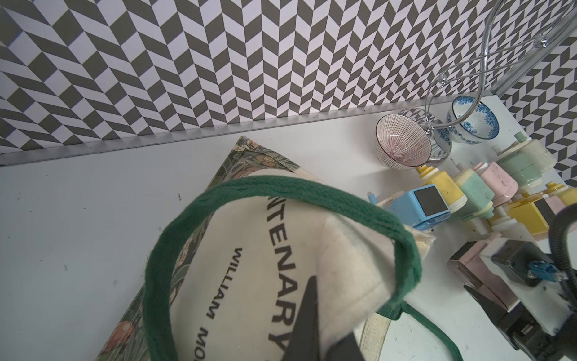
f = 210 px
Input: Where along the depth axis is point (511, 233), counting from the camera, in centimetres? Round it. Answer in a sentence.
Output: Point (511, 233) lies at roughly 33 cm from the camera.
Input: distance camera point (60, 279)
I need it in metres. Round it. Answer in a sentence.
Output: Point (60, 279) sits 0.28 m from the camera.
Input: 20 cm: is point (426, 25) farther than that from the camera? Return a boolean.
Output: true
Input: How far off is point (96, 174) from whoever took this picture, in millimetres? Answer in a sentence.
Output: From the lens, point (96, 174) is about 356 mm away.
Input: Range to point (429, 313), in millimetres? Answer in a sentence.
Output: Point (429, 313) has a depth from the camera of 321 mm.
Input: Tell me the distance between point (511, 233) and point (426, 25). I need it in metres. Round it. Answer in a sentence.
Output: The distance separating point (511, 233) and point (426, 25) is roughly 0.39 m.
